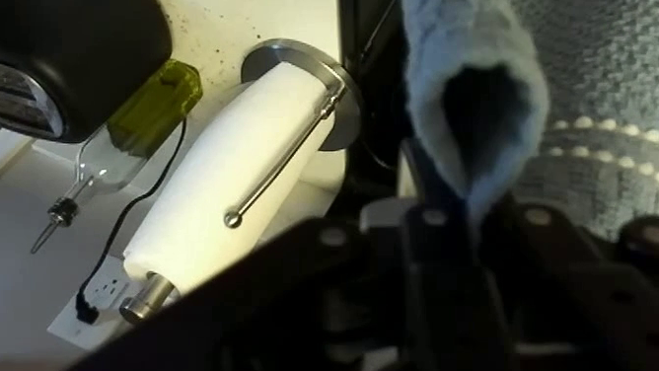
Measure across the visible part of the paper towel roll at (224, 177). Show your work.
Actual size ≈ 11.5 cm
Edges: (187, 153), (275, 211)
Size in the image = √((275 − 187)² + (211 − 153)²) = 105 px
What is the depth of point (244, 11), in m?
0.83
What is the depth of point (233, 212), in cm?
72.2
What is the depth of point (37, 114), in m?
0.83
